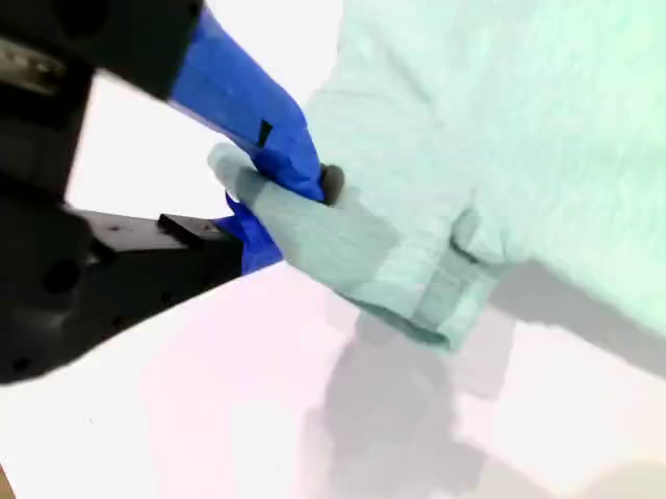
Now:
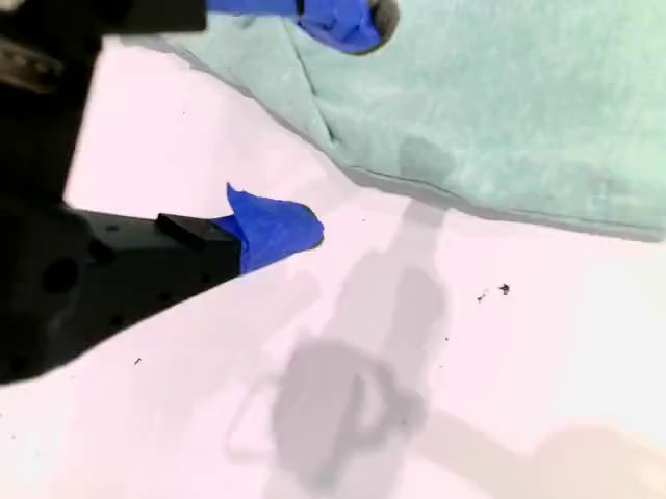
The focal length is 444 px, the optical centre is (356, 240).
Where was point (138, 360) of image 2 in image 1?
out of view
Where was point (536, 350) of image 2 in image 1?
out of view
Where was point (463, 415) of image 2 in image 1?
out of view
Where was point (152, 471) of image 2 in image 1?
out of view
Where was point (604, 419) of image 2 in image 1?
out of view
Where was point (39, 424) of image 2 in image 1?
out of view
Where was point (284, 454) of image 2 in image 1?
out of view
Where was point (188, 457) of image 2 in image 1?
out of view
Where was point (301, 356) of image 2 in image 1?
out of view
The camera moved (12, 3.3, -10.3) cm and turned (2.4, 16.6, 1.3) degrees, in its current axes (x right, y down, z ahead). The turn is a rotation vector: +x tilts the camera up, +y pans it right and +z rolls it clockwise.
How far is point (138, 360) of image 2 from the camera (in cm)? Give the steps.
In image 1: out of view, so can't triangulate
Depth: about 22.3 cm
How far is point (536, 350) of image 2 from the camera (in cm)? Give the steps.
In image 1: out of view, so can't triangulate
Depth: about 14.1 cm
